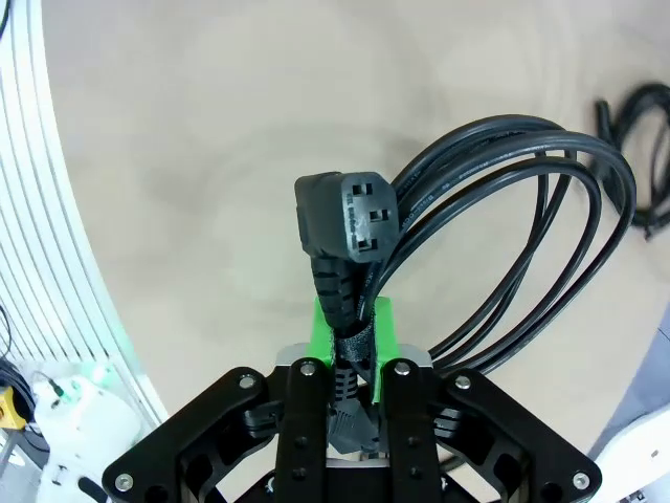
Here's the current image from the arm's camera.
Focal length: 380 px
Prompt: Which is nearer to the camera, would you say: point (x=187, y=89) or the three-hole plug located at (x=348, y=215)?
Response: the three-hole plug located at (x=348, y=215)

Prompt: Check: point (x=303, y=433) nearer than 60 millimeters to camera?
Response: nope

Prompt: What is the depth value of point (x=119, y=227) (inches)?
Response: 9.7 inches

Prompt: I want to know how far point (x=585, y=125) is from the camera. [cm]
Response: 23.1 centimeters

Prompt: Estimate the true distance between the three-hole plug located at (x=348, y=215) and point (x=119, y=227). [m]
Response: 0.222 meters

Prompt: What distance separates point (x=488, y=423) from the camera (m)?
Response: 0.089 meters

